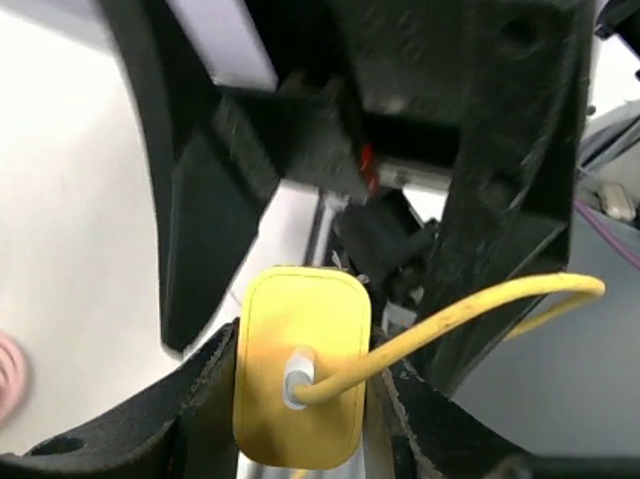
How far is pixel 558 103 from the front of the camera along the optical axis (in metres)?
0.121

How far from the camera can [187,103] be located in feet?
0.589

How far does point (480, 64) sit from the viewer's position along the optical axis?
0.401ft

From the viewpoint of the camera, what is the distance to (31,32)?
643 millimetres

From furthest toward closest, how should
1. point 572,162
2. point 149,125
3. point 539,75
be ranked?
point 149,125 > point 572,162 > point 539,75

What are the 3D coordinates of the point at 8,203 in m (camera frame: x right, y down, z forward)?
(-0.271, -0.031, 0.520)

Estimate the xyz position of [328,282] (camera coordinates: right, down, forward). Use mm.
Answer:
(2, 9, 125)

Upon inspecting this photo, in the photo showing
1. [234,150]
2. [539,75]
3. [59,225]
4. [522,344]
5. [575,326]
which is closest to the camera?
[539,75]

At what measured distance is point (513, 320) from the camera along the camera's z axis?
17.7 centimetres

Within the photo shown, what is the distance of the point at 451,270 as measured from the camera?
14.4 centimetres

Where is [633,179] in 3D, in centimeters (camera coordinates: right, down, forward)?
(47.1, -9.0, 88.3)

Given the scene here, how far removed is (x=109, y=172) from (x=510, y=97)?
20.30 inches

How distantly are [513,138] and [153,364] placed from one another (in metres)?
0.418

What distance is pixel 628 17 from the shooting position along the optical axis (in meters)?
0.419

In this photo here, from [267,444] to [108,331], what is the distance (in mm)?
415

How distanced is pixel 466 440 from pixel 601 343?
0.698m

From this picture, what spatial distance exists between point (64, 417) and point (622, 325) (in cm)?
63.7

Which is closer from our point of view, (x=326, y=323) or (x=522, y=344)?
(x=326, y=323)

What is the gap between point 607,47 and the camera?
1.398 ft

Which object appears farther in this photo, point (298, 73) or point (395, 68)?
point (298, 73)

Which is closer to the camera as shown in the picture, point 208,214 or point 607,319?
point 208,214

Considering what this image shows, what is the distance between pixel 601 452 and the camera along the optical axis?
600mm

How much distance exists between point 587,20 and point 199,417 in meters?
0.100
